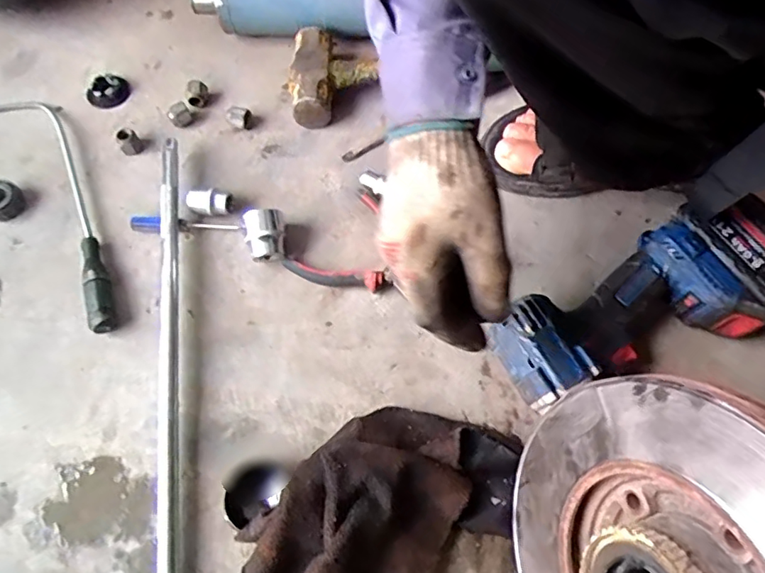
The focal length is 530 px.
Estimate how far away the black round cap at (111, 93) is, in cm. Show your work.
Endpoints: (85, 92), (131, 92)
Actual span ≈ 5.2 cm
Span in the image = 131 - 85 = 46 px
Distance = focal length * actual span / span in the image = 530 * 5.2 / 46 = 59.9 cm
